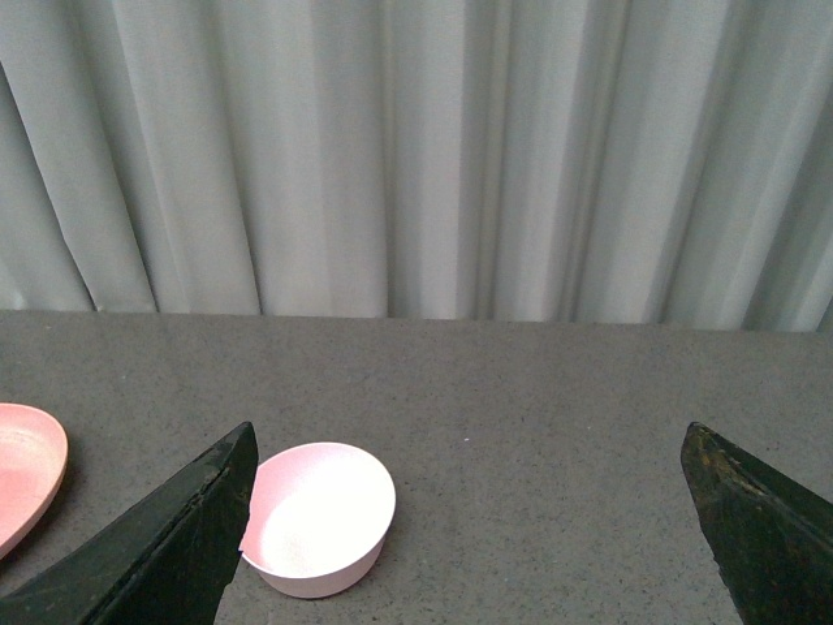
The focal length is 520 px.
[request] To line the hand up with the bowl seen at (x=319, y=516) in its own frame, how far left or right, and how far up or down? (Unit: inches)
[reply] 3.5 in to the left, 11.3 in down
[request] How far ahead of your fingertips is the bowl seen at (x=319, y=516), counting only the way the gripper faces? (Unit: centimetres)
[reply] roughly 21.4 cm
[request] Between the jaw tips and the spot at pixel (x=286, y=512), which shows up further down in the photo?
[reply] the spot at pixel (x=286, y=512)
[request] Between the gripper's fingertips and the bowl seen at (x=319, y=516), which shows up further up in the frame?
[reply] the gripper's fingertips
